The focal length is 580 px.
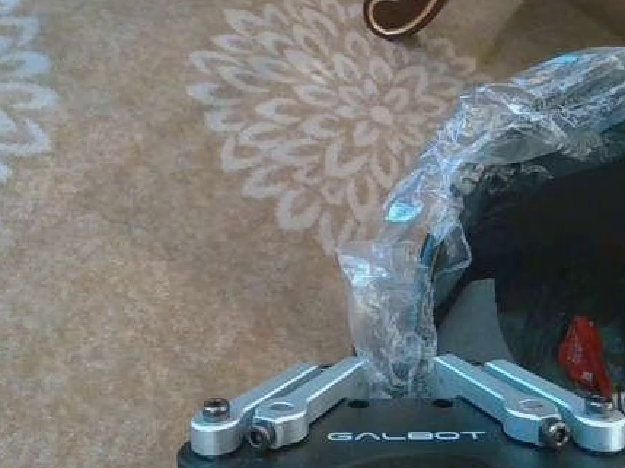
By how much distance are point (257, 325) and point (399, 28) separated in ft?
1.559

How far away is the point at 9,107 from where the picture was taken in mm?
553

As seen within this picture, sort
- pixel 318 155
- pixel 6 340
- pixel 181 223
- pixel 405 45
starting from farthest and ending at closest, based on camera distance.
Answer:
pixel 405 45 > pixel 318 155 > pixel 181 223 > pixel 6 340

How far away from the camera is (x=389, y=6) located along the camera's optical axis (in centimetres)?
75.7

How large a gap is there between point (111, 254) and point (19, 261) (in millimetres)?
69

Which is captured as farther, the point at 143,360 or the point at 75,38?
the point at 75,38

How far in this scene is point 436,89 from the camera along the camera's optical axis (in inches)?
30.03

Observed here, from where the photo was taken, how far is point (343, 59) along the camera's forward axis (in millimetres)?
739

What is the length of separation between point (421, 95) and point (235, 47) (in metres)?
0.247

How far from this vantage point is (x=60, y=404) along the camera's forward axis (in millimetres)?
434

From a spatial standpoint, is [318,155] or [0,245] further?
[318,155]

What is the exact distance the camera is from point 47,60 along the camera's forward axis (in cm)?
59.6

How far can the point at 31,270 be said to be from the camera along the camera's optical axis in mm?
479

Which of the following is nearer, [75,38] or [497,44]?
[75,38]

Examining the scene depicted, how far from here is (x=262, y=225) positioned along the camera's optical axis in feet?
1.859

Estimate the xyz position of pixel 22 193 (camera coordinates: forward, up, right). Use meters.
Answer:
(0.512, 0.035, -0.247)

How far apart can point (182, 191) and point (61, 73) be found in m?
0.179

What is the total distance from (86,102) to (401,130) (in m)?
0.352

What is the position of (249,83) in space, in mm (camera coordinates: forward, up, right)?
(664, 172, -70)

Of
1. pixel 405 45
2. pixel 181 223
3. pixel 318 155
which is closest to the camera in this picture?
pixel 181 223

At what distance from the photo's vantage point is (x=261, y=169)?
1.977 ft

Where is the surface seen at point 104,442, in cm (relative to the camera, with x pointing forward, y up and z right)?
(42.9, -15.0, -14.8)

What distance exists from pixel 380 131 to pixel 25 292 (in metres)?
0.413
